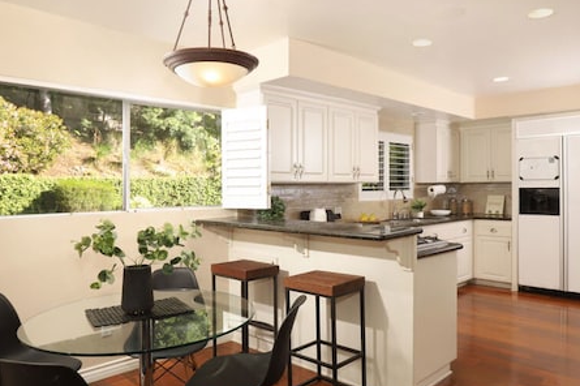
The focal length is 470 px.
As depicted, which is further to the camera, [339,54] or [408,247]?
[339,54]

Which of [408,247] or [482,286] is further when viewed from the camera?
[482,286]

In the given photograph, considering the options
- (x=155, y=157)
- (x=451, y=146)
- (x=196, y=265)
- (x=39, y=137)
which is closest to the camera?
(x=196, y=265)

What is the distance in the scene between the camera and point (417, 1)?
3.08m

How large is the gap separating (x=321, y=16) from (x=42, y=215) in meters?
2.35

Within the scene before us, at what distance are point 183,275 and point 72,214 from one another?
0.96 metres

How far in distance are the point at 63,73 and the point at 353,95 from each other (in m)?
2.49

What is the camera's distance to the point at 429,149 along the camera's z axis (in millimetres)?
6403

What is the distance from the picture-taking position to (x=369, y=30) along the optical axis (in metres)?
3.60

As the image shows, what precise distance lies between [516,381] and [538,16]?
101 inches

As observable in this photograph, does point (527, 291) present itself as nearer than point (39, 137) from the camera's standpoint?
No

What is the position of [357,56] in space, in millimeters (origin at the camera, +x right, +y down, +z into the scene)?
(616, -1225, 4287)

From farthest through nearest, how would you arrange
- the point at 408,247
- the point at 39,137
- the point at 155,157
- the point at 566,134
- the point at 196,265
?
the point at 566,134 > the point at 155,157 > the point at 39,137 > the point at 408,247 > the point at 196,265

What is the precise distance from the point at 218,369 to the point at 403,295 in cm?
125

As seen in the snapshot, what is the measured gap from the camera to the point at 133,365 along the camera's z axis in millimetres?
3664

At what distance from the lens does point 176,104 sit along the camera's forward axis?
406 centimetres

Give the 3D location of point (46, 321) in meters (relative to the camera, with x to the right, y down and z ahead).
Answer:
(-1.18, 0.62, 2.29)

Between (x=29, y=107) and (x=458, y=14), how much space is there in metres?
3.04

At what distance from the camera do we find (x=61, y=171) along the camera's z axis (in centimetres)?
350

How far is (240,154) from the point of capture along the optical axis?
411cm

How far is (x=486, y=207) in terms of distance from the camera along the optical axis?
256 inches

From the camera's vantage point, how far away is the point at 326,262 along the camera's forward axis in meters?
3.36

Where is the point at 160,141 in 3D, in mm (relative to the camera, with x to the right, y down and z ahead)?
(-1091, -431, 4063)
